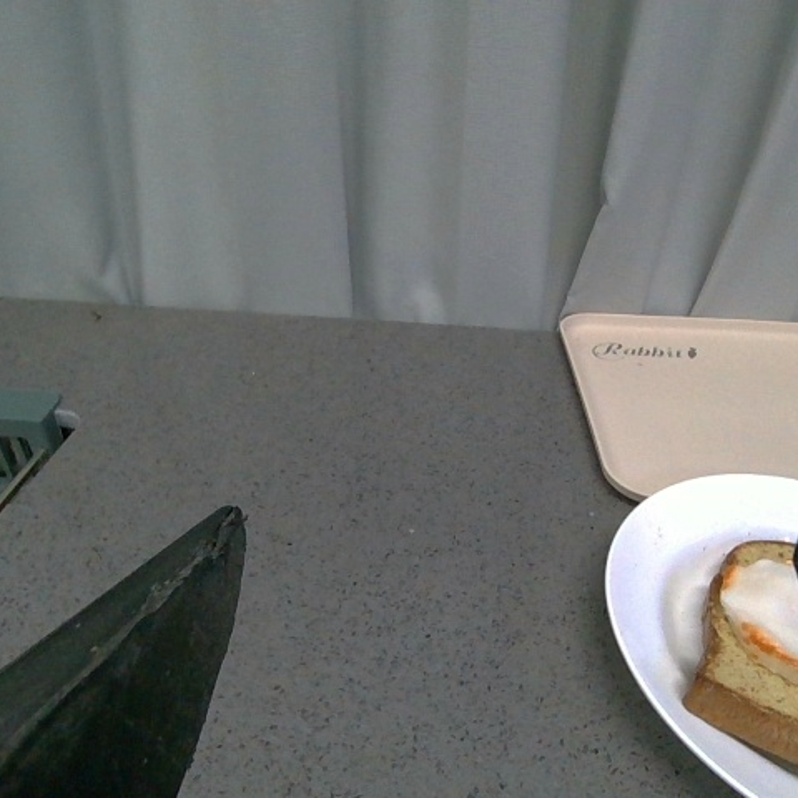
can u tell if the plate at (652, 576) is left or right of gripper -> right
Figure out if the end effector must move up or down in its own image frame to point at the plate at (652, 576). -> down
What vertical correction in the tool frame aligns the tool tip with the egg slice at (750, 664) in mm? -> down 186
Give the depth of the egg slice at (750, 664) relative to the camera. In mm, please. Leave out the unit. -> 303
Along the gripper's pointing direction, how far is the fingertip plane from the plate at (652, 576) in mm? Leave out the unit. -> 194
